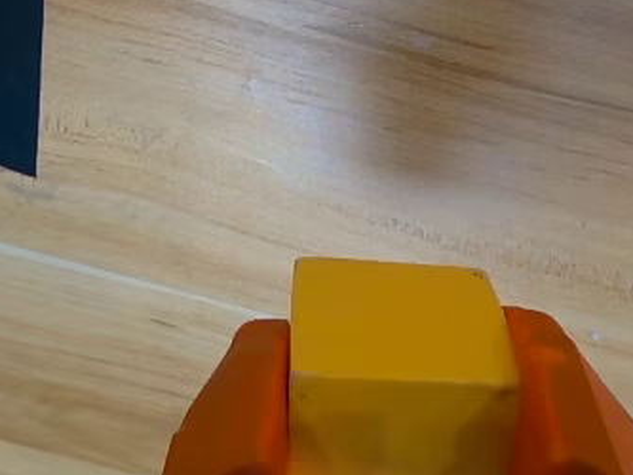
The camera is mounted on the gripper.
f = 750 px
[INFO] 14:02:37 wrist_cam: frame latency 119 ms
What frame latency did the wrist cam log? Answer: The wrist cam logged a frame latency of 119 ms.
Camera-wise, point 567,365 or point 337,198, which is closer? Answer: point 567,365
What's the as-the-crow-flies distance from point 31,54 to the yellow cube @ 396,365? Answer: 0.159 m
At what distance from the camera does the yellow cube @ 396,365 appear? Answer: 0.122 m
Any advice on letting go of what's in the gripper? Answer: Lower it until it rests flat on the surface, then open the fingers slowly so it doesn't drop or tip.
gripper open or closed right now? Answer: It's closed on an object, with a finger against each side.
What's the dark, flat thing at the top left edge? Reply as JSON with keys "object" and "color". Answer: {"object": "flat dark piece, only partly in view", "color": "dark navy or black"}
